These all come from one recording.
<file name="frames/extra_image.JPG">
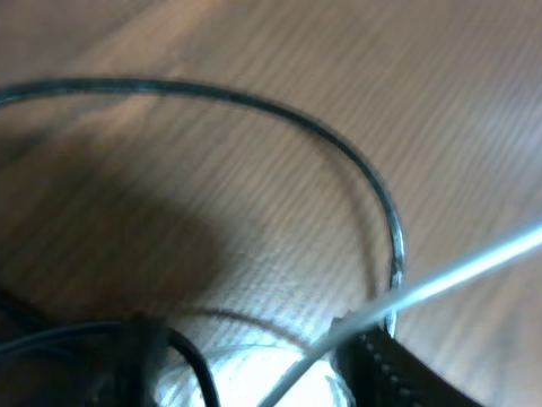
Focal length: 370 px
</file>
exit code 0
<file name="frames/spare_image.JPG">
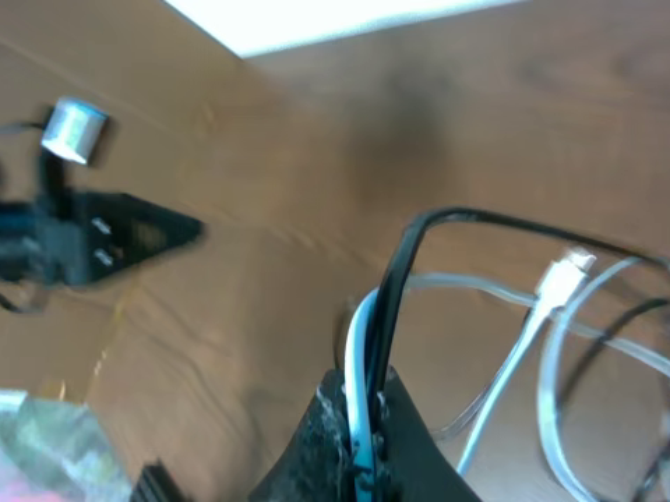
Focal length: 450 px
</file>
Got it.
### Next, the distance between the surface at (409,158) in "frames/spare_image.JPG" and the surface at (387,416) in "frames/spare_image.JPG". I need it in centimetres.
Approx. 49.3 centimetres.

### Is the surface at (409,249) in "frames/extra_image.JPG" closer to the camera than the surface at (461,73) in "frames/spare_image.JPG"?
Yes.

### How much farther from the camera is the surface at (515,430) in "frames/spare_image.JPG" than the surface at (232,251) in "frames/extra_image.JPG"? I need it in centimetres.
23.2 centimetres.

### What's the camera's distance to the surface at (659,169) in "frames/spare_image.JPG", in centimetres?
Approx. 34.8 centimetres.

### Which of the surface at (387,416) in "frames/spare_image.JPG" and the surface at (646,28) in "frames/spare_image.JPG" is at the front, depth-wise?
The surface at (387,416) in "frames/spare_image.JPG".

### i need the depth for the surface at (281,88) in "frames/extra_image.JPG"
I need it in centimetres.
Approx. 14.2 centimetres.

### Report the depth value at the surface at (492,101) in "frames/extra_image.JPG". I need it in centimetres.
Approx. 18.7 centimetres.

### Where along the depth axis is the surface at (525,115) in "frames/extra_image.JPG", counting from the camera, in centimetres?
Approx. 19.5 centimetres.

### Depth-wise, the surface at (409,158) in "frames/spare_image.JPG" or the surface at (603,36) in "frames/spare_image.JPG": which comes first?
The surface at (603,36) in "frames/spare_image.JPG".

